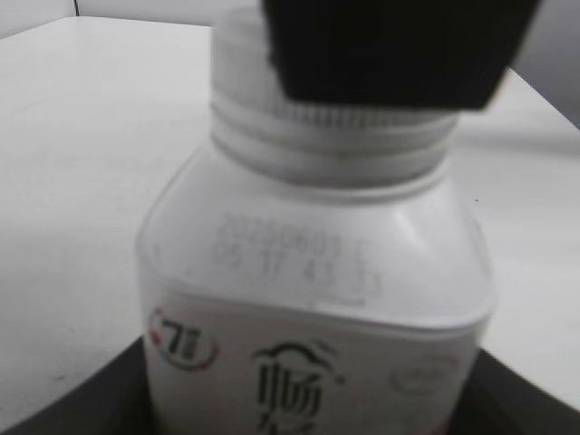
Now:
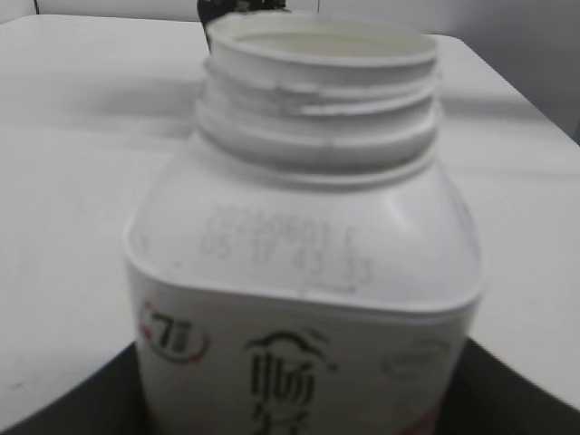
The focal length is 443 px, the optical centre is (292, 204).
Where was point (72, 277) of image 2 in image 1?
[112, 276]
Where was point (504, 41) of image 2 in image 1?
[538, 58]
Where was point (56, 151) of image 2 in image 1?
[97, 153]
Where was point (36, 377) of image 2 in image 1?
[77, 371]
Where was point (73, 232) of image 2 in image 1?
[113, 232]
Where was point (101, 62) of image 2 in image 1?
[140, 69]
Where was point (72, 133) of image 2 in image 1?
[112, 136]
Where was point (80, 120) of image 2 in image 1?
[119, 124]
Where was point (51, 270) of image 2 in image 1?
[91, 268]
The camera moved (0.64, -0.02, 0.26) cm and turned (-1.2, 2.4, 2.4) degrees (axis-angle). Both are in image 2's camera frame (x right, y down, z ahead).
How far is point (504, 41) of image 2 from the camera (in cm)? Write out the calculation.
Same point in image 1: (538, 58)
Lens distortion: small
With the camera's turn undone = (538, 58) rotated by (1.2, -2.4, -2.4) degrees = (510, 41)
Shift in x = 510 - 504 = 6 px, too small to triangulate
Depth ~ 48.5 cm
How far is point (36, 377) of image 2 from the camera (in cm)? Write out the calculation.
Same point in image 1: (77, 371)
Lens distortion: small
With the camera's turn undone = (77, 371) rotated by (1.2, -2.4, -2.4) degrees = (63, 373)
Shift in x = 63 - 36 = 27 px
Pixels from centre = 63 - 292 = -229 px
Depth = (focal length * move right - pixels from centre * move ahead) / shift = (443 * 0.64 - (-229) * 0.26) / 27 = (283.52 - (-59.54)) / 27 = 343.06 / 27 = 12.7 cm
